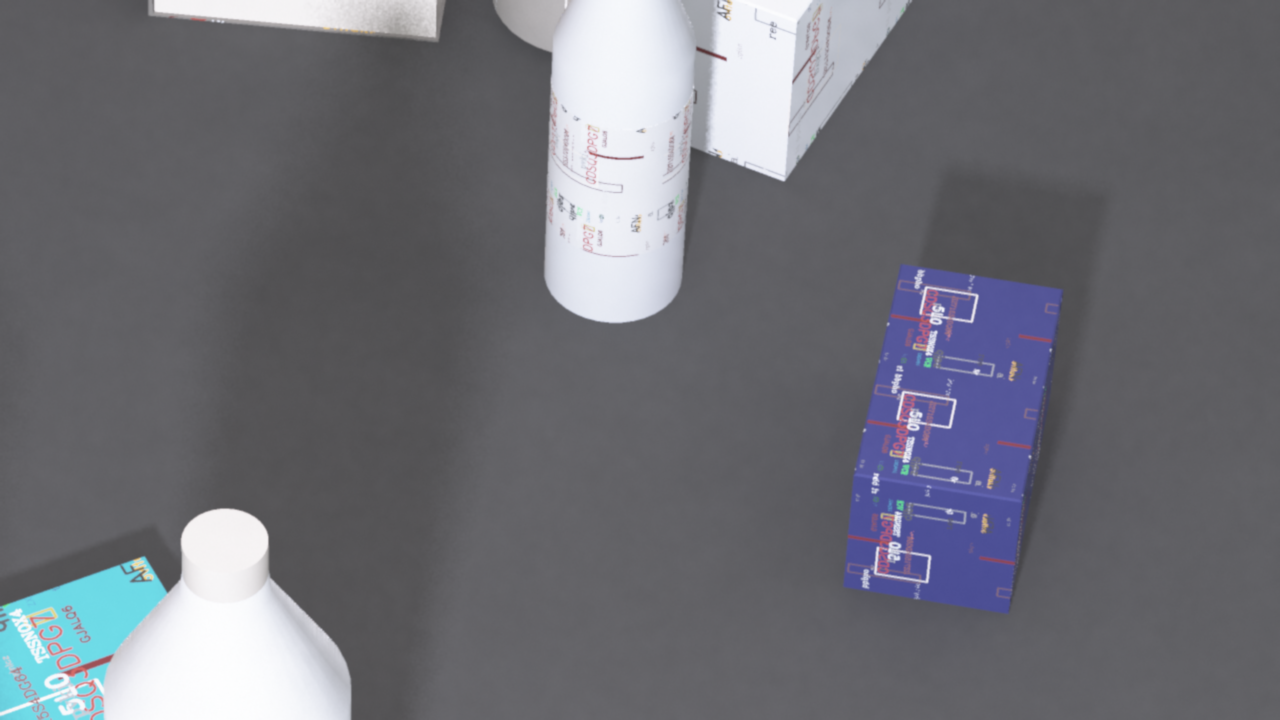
depth of the spot at (x=49, y=619) (m): 2.43
distance between the spot at (x=1120, y=686) and the box near (x=952, y=439) (m): 0.12
the spot at (x=90, y=710) camera depth (m): 2.40
estimated depth of the box near (x=952, y=439) (m): 2.46
